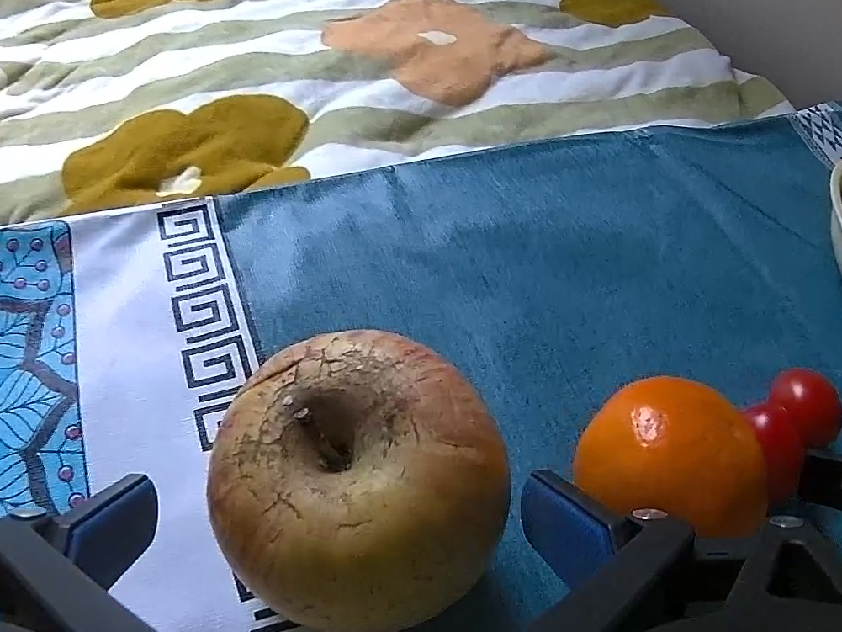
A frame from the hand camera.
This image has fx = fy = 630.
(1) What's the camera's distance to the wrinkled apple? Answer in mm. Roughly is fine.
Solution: 127
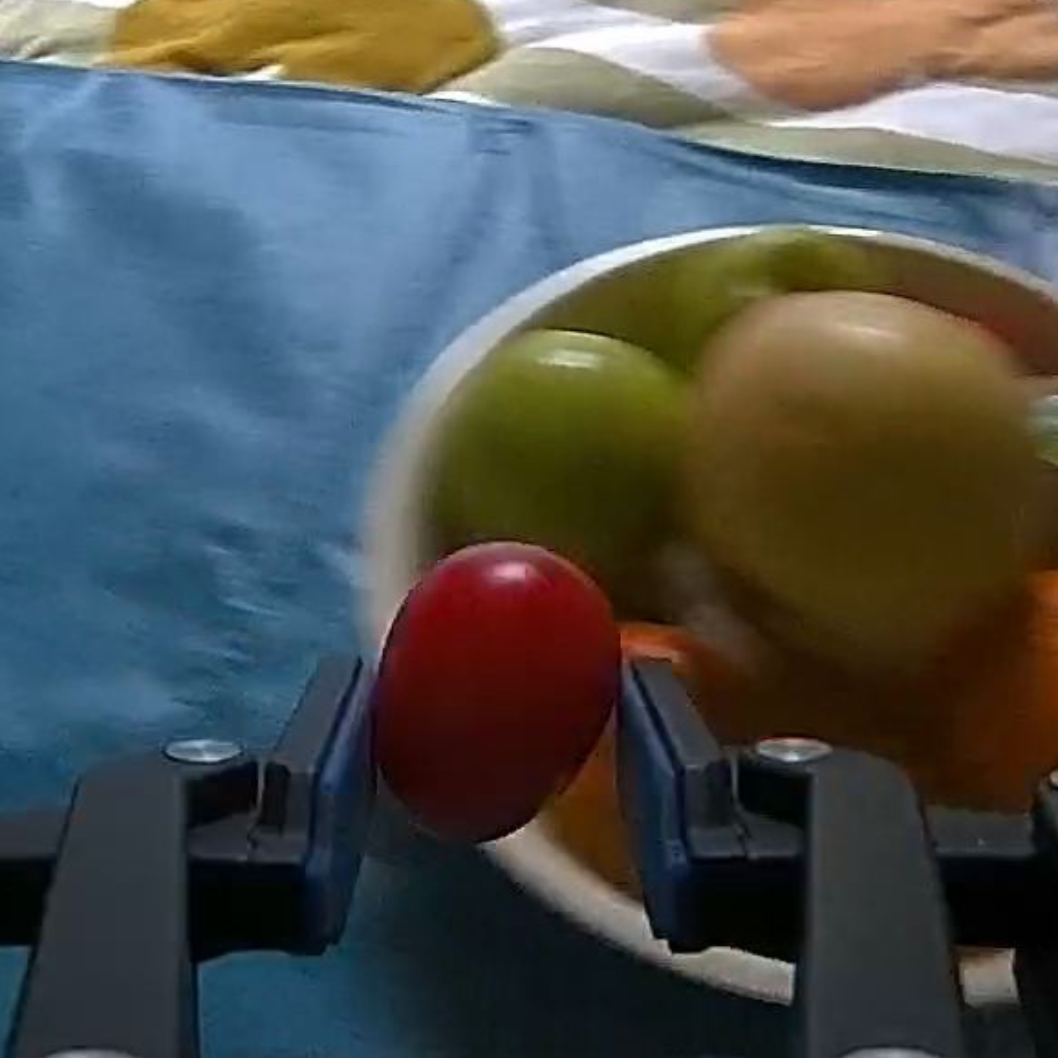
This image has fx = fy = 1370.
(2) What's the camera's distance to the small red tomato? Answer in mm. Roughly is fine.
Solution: 135
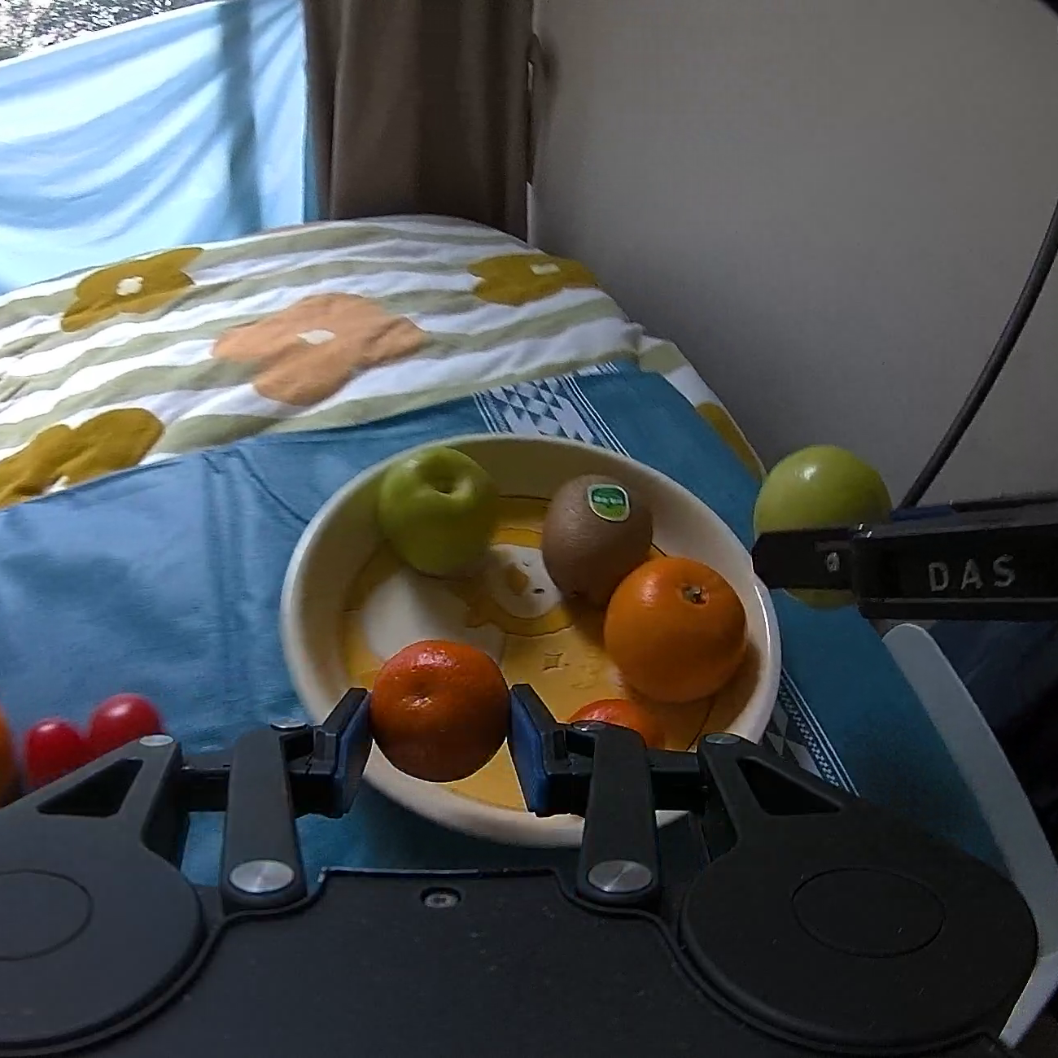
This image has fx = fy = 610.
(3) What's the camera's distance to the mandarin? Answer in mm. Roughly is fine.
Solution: 133
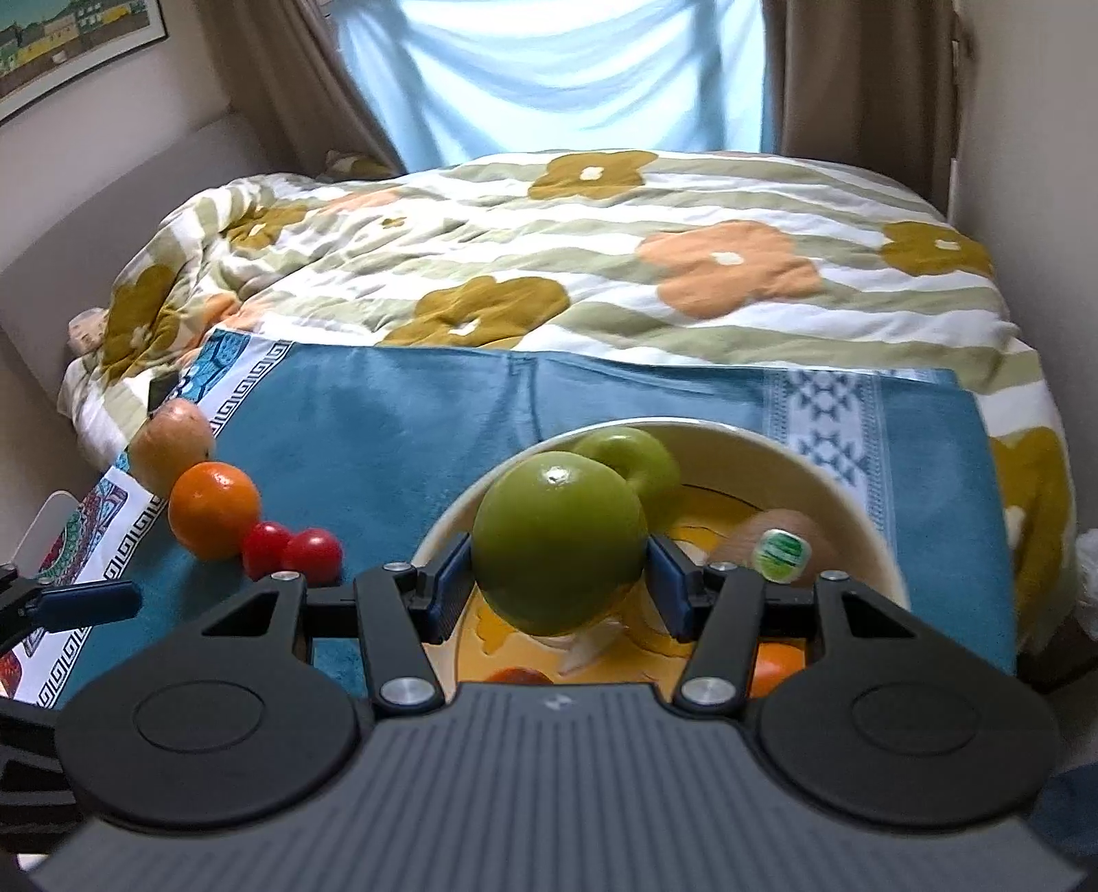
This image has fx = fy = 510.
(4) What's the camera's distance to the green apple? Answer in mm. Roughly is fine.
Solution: 119
